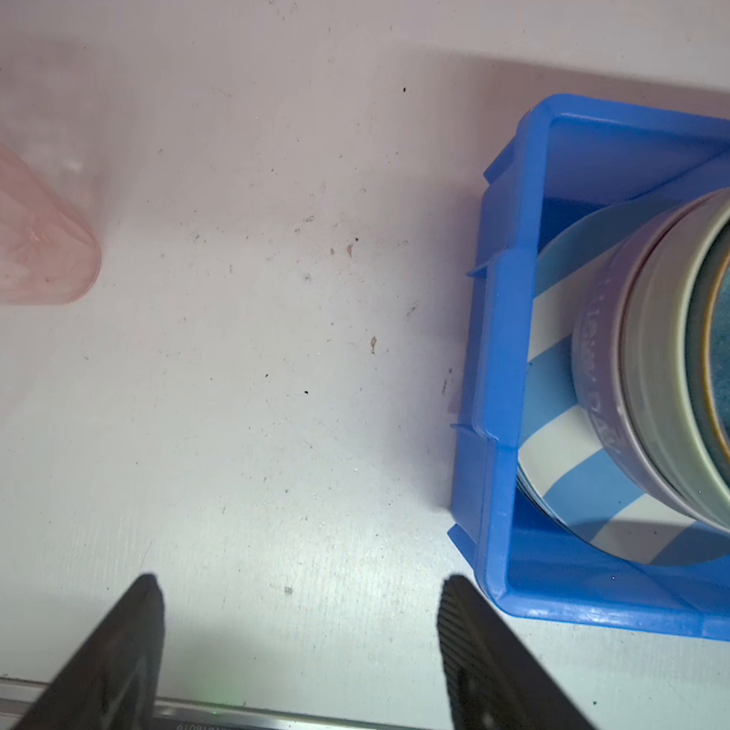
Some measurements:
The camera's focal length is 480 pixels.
To center on the blue plastic bin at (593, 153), the arm must translate right.
The camera is separated from the blue plastic bin by 27 centimetres.
To point right at the blue plastic bin, the image-frame shift for the gripper is up.
